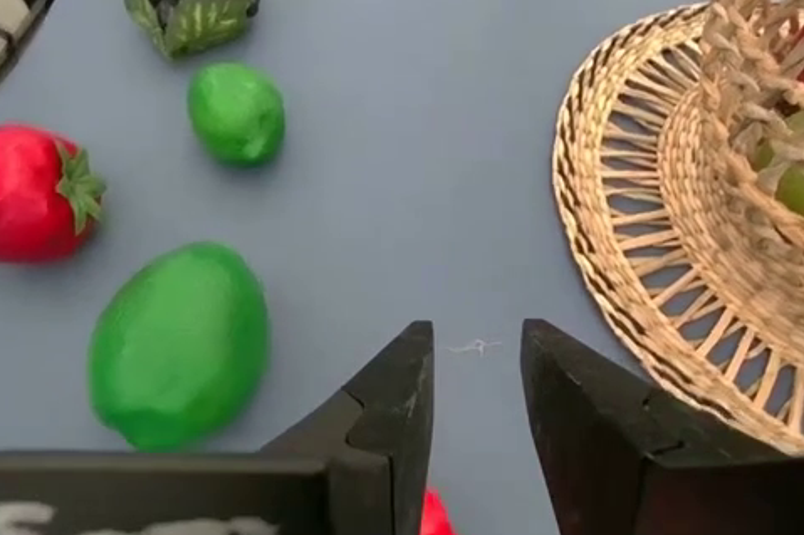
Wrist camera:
If you index the photo as a matrix with rows counted from the top, does the round red fruit at (15,192) sit in an earlier row than the green round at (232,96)?
no
If the round red fruit at (15,192) and the green round are sorted by x with reverse=True, which ends up last, the round red fruit at (15,192) or the green round?
the round red fruit
Would the round red fruit at (15,192) be cut away before the middle if you cropped the photo bit by bit from its left side?
yes
Hooking the green round and towing it rightward across the picture would take it which way, away from the centre or toward the centre?
toward the centre
